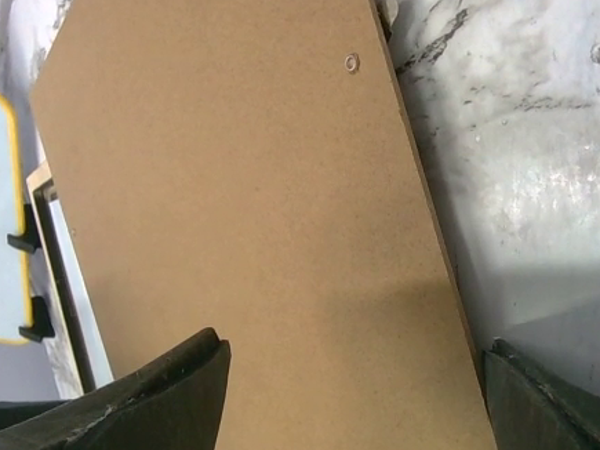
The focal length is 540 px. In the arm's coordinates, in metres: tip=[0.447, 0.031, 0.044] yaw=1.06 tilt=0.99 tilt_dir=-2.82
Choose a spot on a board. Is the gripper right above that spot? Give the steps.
Board: at (247, 195)
Spot straight below the gripper: (409, 333)
Error right in the image ≈ -0.080 m
Error up in the image ≈ 0.036 m
Image right, in the arm's axes = (cos(yaw), sin(yaw)) = (cos(1.06), sin(1.06)) = (0.489, 0.872)
Image up, in the arm's axes = (-sin(yaw), cos(yaw)) = (-0.872, 0.489)
Move = error right × image right + error up × image up = -0.080 × (0.489, 0.872) + 0.036 × (-0.872, 0.489) = (-0.071, -0.052) m
Goal = tip + move = (0.447, 0.031) + (-0.071, -0.052) = (0.376, -0.021) m
Length of the move = √((-0.071)² + (-0.052)²) = 0.088 m
Lined up (within 0.02 m)? 0.088 ≥ 0.02, so no
